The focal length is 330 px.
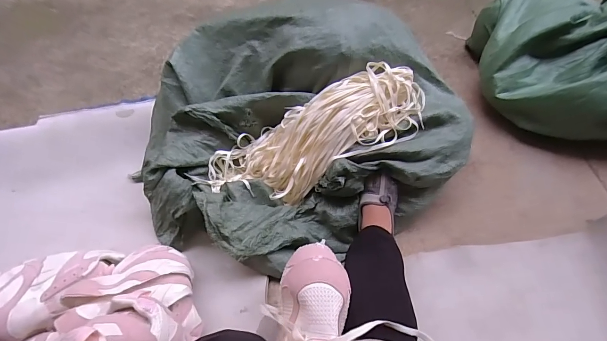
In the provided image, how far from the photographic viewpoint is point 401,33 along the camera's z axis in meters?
0.807

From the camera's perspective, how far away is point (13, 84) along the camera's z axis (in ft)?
3.718

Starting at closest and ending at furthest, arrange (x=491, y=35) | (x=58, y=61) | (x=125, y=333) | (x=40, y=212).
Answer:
(x=125, y=333) → (x=40, y=212) → (x=491, y=35) → (x=58, y=61)

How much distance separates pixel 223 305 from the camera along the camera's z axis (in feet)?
2.349

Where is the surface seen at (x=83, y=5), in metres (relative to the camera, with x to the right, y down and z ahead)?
(-0.931, -0.696, 1.401)

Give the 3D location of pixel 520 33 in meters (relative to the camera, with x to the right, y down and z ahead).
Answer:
(0.653, -0.412, 0.995)

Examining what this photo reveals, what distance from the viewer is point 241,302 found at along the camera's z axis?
2.352 feet

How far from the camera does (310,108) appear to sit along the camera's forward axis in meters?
0.762

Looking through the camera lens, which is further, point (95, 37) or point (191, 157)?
point (95, 37)

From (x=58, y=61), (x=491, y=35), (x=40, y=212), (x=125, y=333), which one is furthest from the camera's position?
(x=58, y=61)

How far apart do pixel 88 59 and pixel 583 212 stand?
5.396ft

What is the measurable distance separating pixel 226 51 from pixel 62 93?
69.7cm

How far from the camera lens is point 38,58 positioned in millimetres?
1186

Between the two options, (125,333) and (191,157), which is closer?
(125,333)

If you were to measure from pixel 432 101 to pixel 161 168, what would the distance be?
0.656 metres

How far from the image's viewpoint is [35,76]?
1156 mm

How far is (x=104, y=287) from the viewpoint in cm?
58.0

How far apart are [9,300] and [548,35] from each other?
1.432 metres

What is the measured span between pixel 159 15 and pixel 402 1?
108.5 centimetres

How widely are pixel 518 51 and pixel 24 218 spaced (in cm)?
144.3

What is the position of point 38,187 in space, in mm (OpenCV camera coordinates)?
(-704, 46, 883)

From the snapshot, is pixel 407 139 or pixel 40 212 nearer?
pixel 407 139

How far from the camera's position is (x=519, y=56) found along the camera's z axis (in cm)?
99.8
